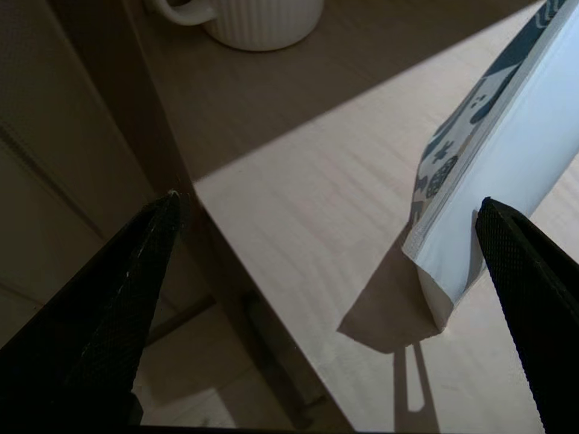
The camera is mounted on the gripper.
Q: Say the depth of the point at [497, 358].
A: The distance between the lens and the point at [497, 358] is 178 mm.
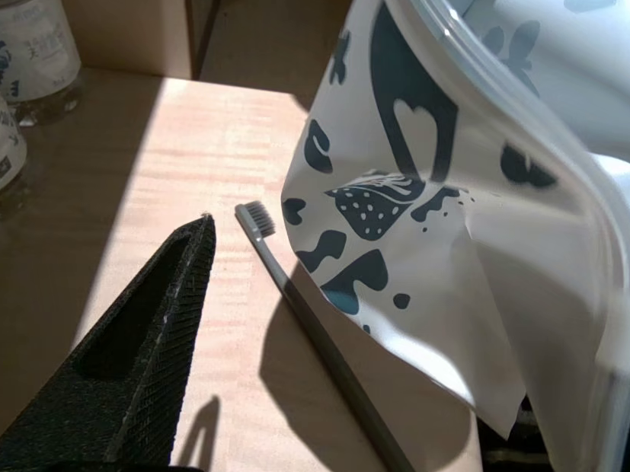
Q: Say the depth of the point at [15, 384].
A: The distance between the lens and the point at [15, 384] is 226 mm.
